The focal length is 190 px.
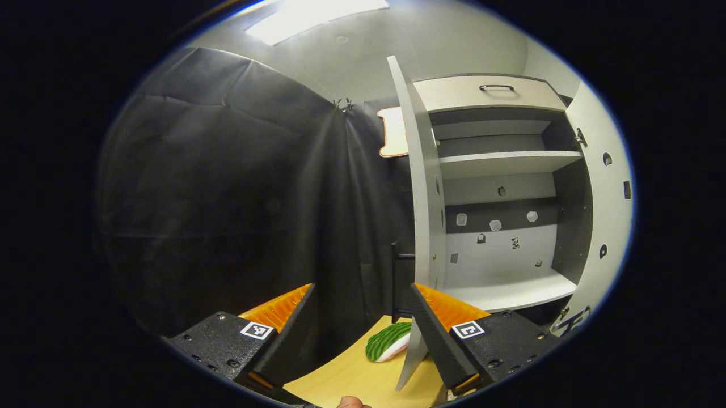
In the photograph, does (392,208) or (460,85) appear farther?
(392,208)

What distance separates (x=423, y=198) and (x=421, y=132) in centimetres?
9.8

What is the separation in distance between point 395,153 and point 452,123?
382mm

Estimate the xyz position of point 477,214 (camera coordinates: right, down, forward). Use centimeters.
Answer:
(42.1, 3.0, 57.3)

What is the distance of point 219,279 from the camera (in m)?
0.30

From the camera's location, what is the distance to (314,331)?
20.89 inches

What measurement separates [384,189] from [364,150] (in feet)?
0.87

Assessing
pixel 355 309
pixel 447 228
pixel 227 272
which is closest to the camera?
pixel 227 272

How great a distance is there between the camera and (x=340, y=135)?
0.88m

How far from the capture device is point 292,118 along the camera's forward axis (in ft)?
1.86

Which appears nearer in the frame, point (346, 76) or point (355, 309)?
point (355, 309)

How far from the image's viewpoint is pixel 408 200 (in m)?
0.81

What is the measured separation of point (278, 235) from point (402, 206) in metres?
0.55

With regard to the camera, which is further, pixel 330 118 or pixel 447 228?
pixel 330 118

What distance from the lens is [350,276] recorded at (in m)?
0.79

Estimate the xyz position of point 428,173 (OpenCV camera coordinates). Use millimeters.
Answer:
(75, -44, 195)

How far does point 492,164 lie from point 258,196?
0.65 m

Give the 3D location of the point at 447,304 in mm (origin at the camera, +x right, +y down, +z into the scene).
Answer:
(58, 76, 98)

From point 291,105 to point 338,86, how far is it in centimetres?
72.9

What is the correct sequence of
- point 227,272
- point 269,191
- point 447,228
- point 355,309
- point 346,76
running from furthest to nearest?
1. point 346,76
2. point 355,309
3. point 447,228
4. point 269,191
5. point 227,272

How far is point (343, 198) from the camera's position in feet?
2.76

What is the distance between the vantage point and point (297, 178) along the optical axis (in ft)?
1.94

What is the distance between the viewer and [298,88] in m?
0.58
